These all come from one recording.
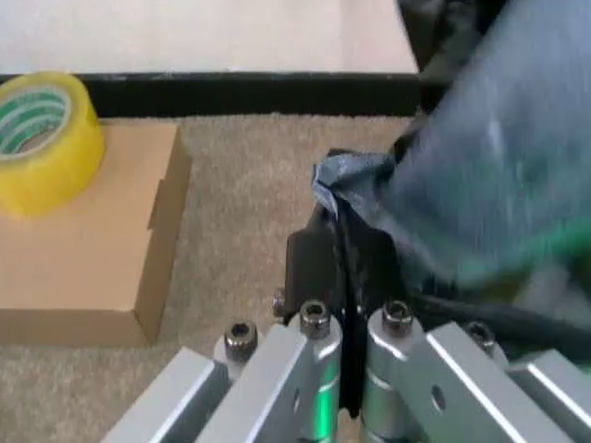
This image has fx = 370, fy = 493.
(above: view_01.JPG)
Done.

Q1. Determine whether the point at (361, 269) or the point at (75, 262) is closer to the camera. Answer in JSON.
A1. {"result": "point at (361, 269)"}

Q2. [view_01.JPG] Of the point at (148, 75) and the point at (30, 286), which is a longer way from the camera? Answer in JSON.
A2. {"result": "point at (148, 75)"}

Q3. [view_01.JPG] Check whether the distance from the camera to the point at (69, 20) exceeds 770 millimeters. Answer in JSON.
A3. {"result": false}

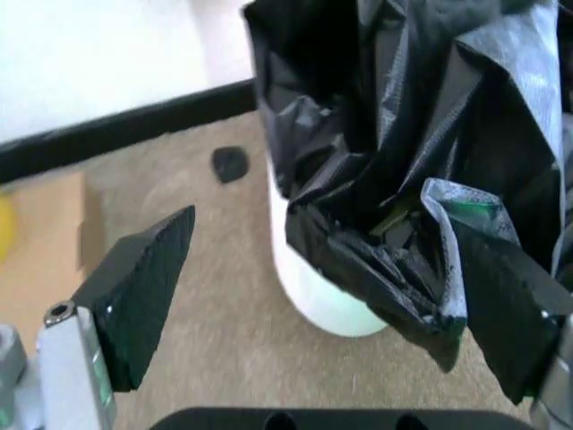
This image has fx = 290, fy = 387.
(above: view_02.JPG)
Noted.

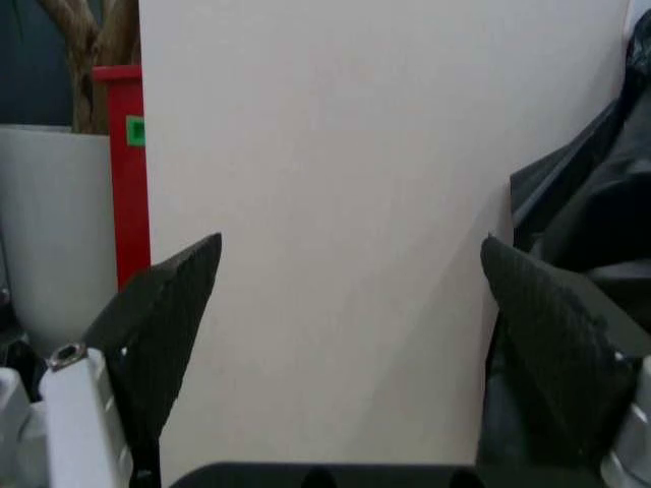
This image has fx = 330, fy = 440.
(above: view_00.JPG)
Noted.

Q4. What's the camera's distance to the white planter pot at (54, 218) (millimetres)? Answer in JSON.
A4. {"result_mm": 712}

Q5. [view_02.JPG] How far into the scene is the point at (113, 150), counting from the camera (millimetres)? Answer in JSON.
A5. {"result_mm": 498}

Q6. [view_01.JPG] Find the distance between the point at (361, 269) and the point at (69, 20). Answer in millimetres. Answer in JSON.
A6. {"result_mm": 506}

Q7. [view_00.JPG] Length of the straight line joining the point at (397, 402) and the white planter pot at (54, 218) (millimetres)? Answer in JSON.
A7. {"result_mm": 763}

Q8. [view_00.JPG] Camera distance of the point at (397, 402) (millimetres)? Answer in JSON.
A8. {"result_mm": 481}

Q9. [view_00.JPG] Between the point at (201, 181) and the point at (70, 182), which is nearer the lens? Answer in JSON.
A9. {"result": "point at (201, 181)"}

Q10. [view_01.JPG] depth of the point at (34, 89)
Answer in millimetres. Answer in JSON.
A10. {"result_mm": 407}

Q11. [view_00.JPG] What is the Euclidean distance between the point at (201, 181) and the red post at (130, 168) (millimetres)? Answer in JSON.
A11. {"result_mm": 260}

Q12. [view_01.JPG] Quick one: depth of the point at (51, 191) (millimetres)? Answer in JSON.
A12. {"result_mm": 372}

